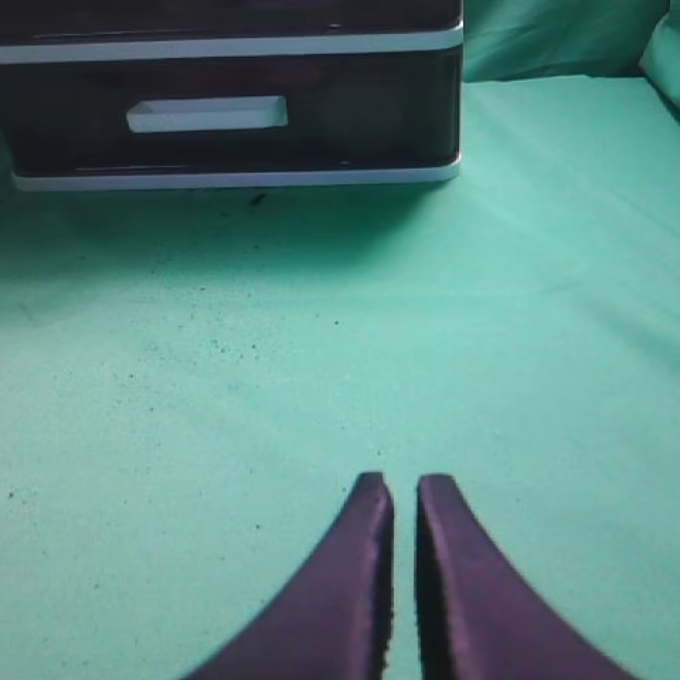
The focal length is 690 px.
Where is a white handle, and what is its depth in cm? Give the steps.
Pixel: (234, 112)
Edge pixels: (128, 117), (285, 111)
Apparent span = √((285 − 128)² + (117 − 111)²) = 157 px
True span ≈ 9.8 cm
Distance = focal length × true span ÷ apparent span = 690 × 9.8 ÷ 157 = 43.1 cm
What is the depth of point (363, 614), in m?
0.07
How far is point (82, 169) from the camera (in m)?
0.50
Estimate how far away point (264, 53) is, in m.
0.44
